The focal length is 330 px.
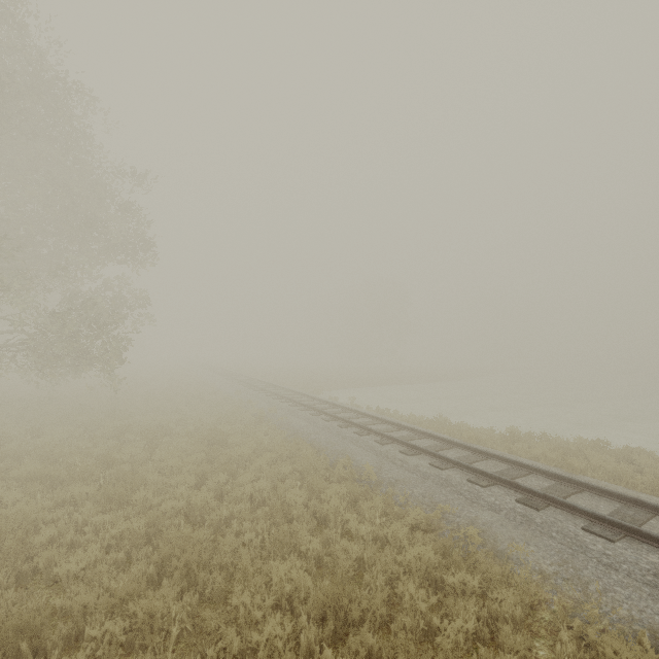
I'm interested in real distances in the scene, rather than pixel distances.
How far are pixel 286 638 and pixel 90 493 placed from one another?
5559 mm

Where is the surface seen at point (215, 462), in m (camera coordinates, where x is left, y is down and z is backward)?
(3.26, 3.82, -9.45)

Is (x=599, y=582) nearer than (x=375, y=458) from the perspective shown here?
Yes

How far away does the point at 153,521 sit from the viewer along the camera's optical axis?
6492mm

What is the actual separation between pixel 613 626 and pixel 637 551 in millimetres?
1793

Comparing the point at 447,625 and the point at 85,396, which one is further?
the point at 85,396

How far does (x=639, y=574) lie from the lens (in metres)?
5.02

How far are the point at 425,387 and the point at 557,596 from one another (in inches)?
1237

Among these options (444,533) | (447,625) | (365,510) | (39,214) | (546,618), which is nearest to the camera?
(447,625)

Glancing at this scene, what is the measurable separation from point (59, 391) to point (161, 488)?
64.6 ft

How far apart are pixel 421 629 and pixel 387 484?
13.2 ft

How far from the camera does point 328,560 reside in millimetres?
5449

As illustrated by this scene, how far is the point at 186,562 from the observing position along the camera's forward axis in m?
5.07

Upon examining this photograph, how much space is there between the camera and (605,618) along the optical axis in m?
4.43

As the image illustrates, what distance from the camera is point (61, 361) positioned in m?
14.5

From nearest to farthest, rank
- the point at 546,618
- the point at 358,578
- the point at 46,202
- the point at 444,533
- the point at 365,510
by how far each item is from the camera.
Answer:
the point at 546,618, the point at 358,578, the point at 444,533, the point at 365,510, the point at 46,202

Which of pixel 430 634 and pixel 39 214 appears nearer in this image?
pixel 430 634

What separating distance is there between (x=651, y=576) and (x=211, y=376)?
32.1m

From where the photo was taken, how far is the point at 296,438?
12.7 m

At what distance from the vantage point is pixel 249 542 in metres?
6.22

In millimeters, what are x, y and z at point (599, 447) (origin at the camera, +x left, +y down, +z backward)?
(-9882, 4311, -12047)
